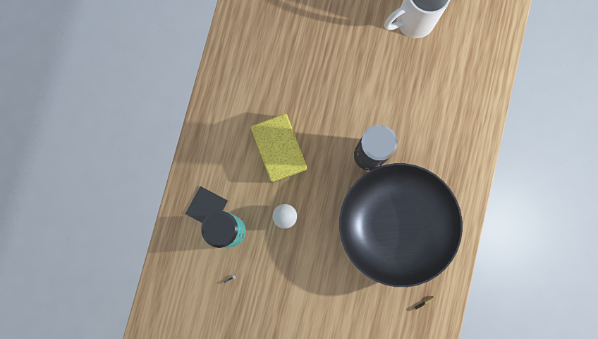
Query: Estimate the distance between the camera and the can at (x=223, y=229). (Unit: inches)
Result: Roughly 34 inches from the viewpoint.
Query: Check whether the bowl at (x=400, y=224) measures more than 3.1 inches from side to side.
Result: yes
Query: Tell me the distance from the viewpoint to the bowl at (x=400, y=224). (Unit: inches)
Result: The depth is 39 inches.
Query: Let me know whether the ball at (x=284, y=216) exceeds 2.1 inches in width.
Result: no
